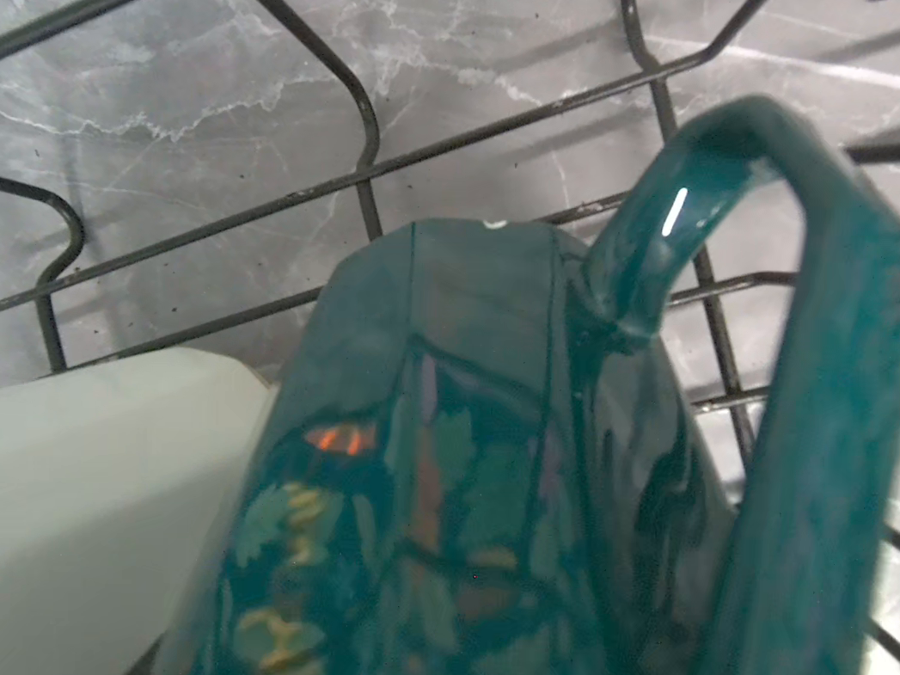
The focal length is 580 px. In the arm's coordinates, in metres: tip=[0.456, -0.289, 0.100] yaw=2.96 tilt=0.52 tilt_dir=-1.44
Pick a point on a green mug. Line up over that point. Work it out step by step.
Green mug: pixel (638, 661)
Going straight down, the gripper lands at: (528, 481)
Gap right in the image ≈ 0.022 m
Gap up in the image ≈ 0.014 m (as if seen from straight overhead; perspective puts the point's pixel below the landing spot)
Image right, in the arm's axes = (cos(yaw), sin(yaw)) = (cos(2.96), sin(2.96)) = (-0.984, 0.181)
Image up, in the arm's axes = (-sin(yaw), cos(yaw)) = (-0.181, -0.984)
Move = gap right * image right + gap up * image up = 0.022 * (-0.984, 0.181) + 0.014 * (-0.181, -0.984) = (-0.024, -0.010) m
Target = tip + move = (0.456, -0.289) + (-0.024, -0.010) = (0.432, -0.299) m
Length of the move = sqrt((-0.024)^2 + (-0.010)^2) = 0.026 m
Lined up before moving (within 0.02 m)? 0.026 >= 0.02, so no
